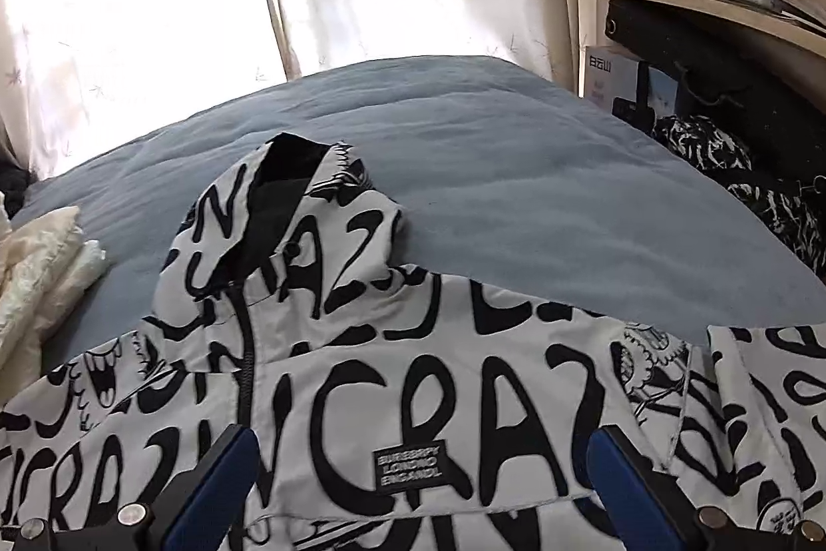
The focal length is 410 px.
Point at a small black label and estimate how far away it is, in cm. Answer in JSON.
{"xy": [411, 466], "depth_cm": 22.9}
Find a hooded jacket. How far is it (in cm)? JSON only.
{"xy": [422, 547], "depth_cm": 19.2}
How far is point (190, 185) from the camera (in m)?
0.53
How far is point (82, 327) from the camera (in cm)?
34.7
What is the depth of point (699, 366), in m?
0.24
